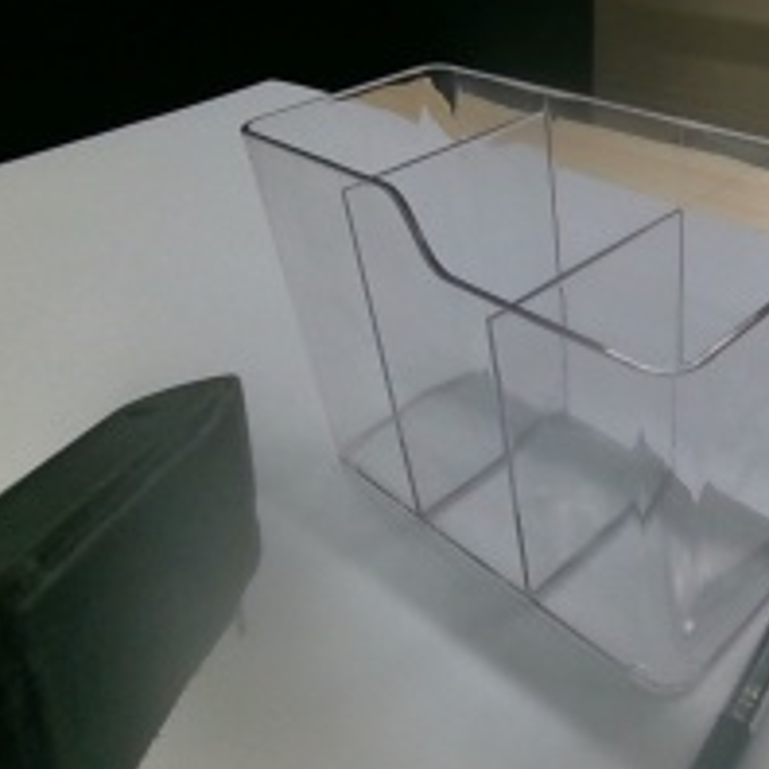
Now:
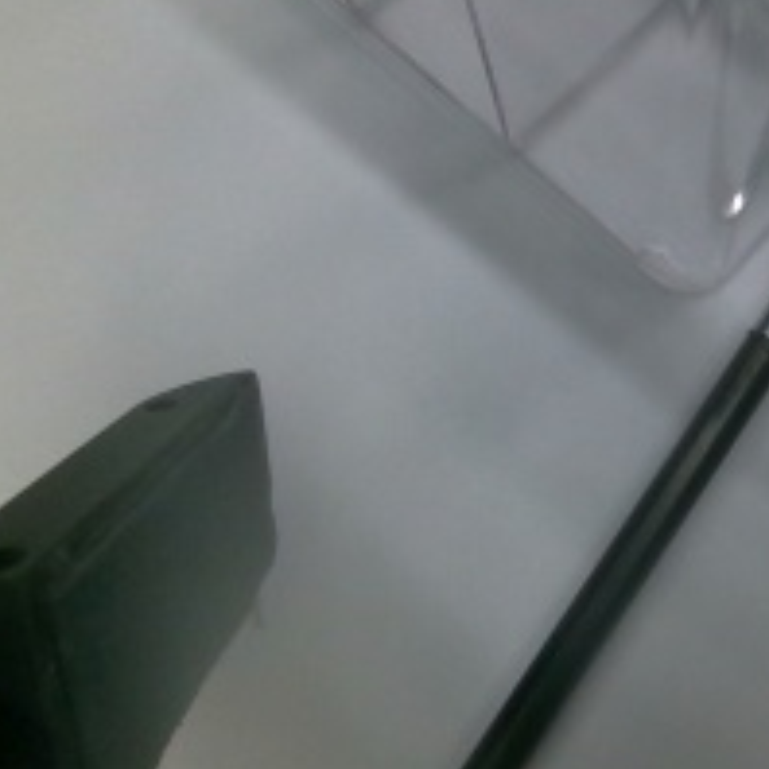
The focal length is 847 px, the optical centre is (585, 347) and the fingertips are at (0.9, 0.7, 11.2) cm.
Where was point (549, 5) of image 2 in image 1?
[555, 507]
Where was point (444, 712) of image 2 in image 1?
out of view
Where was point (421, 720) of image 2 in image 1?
out of view
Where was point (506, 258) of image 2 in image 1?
[525, 677]
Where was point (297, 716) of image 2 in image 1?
out of view
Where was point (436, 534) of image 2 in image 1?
out of view
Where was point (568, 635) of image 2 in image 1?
out of view
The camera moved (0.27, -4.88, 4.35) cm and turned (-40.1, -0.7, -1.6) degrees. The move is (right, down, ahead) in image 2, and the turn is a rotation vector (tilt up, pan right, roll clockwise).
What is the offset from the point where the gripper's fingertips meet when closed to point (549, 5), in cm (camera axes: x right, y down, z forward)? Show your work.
Same point in image 1: (555, 507)
Lens distortion: small
With the camera's turn undone = (555, 507) rotated by (40.1, 0.7, 1.6) degrees = (567, -131)
Parallax in y = -131 - 5 = -136 px
Pixels from centre = -131 - 347 = -478 px
Depth = (focal length × move down - pixels from centre × move ahead) / parallax = (847 × (-4.88) - (-478) × 4.35) / (-136) = (-4133.36 - (-2079.3)) / (-136) = -2054.06 / (-136) = 15.1 cm
Right of the camera = (x - centre x) × depth / focal length = (549 - 585) × 15.1 / 847 = -0.6 cm
Down from the camera = (y - centre y) × depth / focal length = (5 - 347) × 15.1 / 847 = -6.1 cm
From the fingertips = (right, down, depth) - fingertips = (-0.6, -6.1, 15.1) - (0.9, 0.7, 11.2) = (-1.5, -6.8, 3.9) cm
Between the fingers? no
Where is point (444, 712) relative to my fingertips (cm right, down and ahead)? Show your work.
Same point in image 1: out of view, so can't triangulate
Depth ≈ 12.6 cm
Right of the camera = (x - centre x) × depth / focal length = (444 - 585) × 12.6 / 847 = -2.1 cm
Down from the camera = (y - centre y) × depth / focal length = (712 - 347) × 12.6 / 847 = 5.4 cm
From the fingertips = (right, down, depth) - fingertips = (-2.1, 5.4, 12.6) - (0.9, 0.7, 11.2) = (-3.0, 4.7, 1.4) cm
Between the fingers? no
